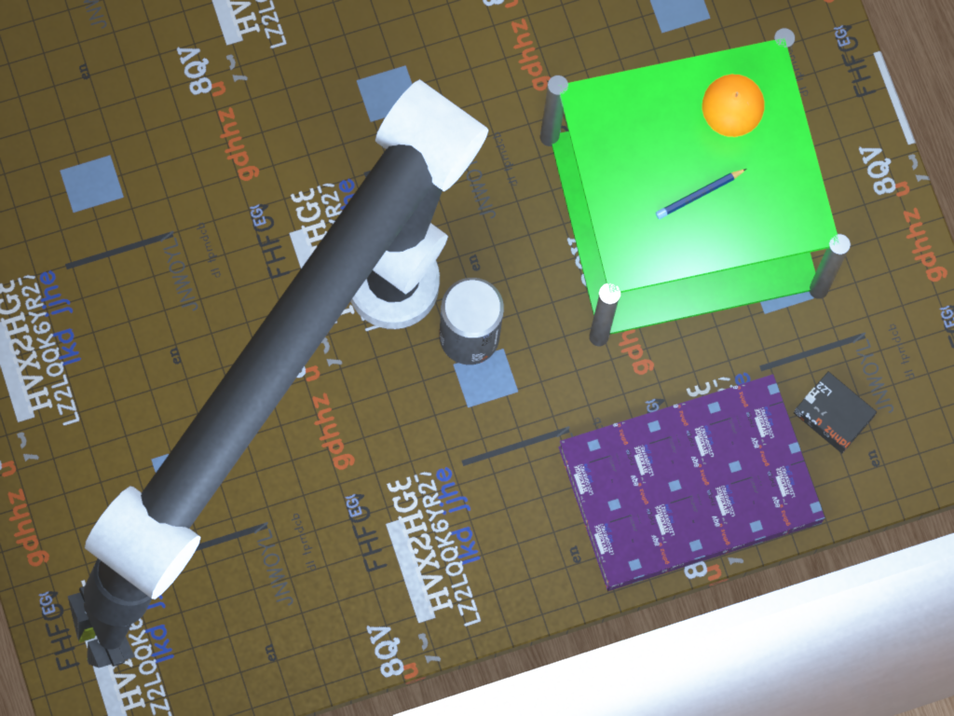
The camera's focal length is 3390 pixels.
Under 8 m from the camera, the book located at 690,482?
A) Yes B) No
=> A
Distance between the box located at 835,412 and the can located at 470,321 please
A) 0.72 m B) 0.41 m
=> B
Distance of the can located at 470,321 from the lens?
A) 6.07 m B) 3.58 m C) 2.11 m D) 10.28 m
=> B
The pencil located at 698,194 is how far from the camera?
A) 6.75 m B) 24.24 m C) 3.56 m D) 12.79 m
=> C
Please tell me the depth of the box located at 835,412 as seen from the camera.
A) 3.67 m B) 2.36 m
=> A
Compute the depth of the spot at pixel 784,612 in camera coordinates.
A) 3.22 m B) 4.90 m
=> A
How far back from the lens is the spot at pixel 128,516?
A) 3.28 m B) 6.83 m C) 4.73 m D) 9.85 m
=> A
